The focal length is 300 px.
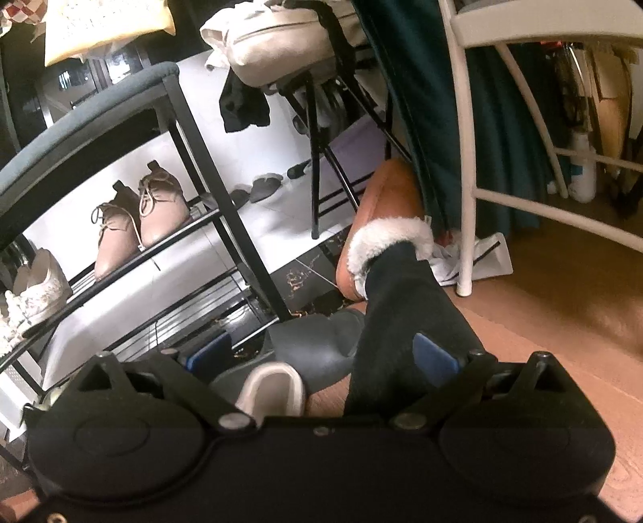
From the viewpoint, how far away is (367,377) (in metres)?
0.296

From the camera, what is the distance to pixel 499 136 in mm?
382

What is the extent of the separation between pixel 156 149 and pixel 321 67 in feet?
4.567

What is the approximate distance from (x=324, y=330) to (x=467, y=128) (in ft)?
1.077

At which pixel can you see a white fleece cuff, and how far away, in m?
(367, 245), 0.444 m

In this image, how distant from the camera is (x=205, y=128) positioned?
4.943ft

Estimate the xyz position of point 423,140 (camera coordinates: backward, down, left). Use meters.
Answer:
(-0.430, -0.194, -0.159)

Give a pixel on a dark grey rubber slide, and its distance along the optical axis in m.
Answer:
(317, 346), 0.382 m

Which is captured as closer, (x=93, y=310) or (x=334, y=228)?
(x=334, y=228)

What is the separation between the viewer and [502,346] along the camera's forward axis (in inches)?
12.85

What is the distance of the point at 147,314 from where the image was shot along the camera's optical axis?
2.716ft

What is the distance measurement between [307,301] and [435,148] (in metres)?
0.367

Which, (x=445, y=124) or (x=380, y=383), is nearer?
(x=380, y=383)

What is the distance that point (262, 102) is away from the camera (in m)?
0.542

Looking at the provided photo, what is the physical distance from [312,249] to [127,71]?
1.643 metres

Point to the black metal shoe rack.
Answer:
[224, 225]

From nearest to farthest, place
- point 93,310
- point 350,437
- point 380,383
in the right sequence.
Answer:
point 350,437, point 380,383, point 93,310

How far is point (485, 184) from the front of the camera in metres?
0.414

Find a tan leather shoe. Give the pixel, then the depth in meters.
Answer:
(381, 200), 0.477 meters

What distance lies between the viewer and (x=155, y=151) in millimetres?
1407

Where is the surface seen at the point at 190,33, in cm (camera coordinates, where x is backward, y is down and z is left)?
(-127.9, -137.9, 80.3)
